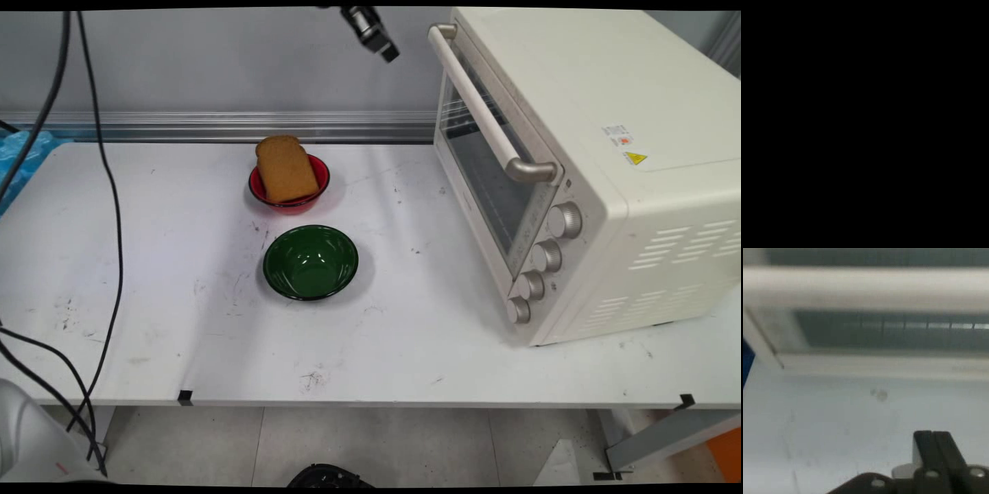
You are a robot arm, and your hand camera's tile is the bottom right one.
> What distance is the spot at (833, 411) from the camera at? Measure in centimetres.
57 cm or so.
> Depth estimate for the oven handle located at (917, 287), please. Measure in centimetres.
Somewhere near 27 cm.
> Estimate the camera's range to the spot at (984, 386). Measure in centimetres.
Maybe 56 cm.
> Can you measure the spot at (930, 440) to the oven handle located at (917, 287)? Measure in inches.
Straight line: 5 in.
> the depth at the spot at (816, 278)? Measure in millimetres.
271 mm.
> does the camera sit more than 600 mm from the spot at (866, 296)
nope
